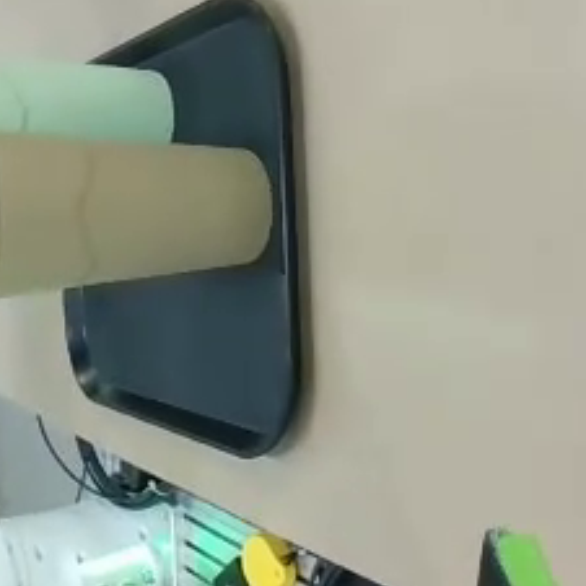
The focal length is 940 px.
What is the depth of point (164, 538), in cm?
98.5
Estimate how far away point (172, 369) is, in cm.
62.7
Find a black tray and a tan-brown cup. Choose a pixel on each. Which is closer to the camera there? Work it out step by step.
Black tray: pixel (195, 353), depth ≈ 59.5 cm
Tan-brown cup: pixel (53, 211), depth ≈ 43.6 cm
Comparison: 43.6 < 59.5
Closer: tan-brown cup
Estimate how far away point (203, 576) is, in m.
0.936
